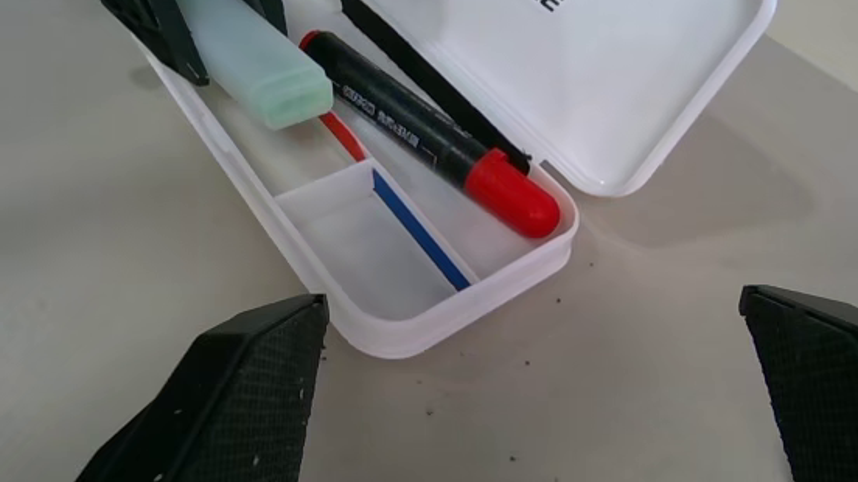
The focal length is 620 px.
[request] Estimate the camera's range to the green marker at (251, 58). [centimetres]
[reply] Roughly 20.3 cm.
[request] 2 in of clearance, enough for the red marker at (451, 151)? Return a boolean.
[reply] True
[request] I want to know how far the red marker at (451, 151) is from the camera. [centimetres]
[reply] Roughly 20.9 cm.
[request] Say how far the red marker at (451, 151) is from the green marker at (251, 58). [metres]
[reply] Roughly 0.073 m.
